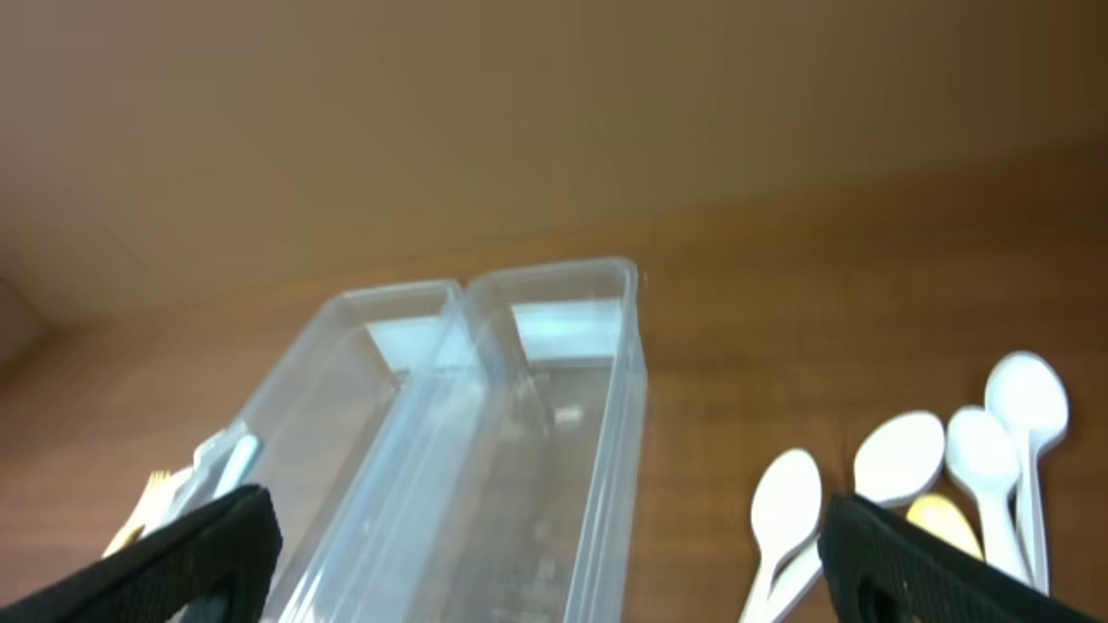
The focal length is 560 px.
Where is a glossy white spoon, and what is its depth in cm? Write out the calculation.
Pixel: (982, 464)
Edge pixels: (961, 408), (1027, 575)
Size in the image = sqrt((1027 - 961)^2 + (575 - 408)^2) = 180 px
Real size: about 9.1 cm
Distance = focal length * real size / size in the image = 560 * 9.1 / 180 = 28.3 cm
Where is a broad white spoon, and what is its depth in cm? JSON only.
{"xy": [1025, 391], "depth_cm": 32.2}
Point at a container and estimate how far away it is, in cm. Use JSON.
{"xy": [475, 533], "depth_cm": 37.1}
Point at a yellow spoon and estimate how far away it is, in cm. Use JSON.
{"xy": [937, 516], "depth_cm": 28.4}
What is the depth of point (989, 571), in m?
0.067
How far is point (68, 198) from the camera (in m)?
0.729
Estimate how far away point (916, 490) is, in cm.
30.2
